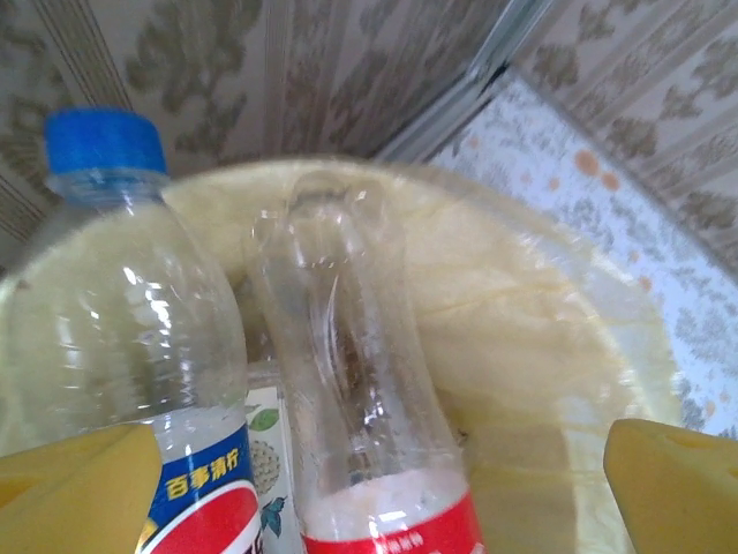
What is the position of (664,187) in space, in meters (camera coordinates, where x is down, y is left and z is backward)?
(-0.125, -0.405, -0.618)

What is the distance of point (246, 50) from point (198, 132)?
1.93 inches

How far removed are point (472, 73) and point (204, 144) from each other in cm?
49.1

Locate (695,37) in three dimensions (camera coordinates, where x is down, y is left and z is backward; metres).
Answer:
(-0.257, -0.346, -0.477)

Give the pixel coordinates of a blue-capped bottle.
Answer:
(128, 335)

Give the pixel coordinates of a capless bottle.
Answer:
(359, 382)

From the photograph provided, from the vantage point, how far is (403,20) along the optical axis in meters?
0.329

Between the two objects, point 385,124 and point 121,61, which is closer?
point 121,61

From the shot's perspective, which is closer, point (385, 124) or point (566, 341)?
point (566, 341)

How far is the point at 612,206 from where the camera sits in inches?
23.18

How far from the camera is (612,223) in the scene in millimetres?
581

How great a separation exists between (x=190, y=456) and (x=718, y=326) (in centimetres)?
67.7

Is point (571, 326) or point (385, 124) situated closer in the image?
point (571, 326)

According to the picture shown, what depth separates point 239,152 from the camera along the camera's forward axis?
0.288m

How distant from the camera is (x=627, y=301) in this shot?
0.191 m

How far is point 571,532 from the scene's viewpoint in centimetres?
20.2

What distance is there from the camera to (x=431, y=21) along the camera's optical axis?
380 millimetres

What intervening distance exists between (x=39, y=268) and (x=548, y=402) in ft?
0.702

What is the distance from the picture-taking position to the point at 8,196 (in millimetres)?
166
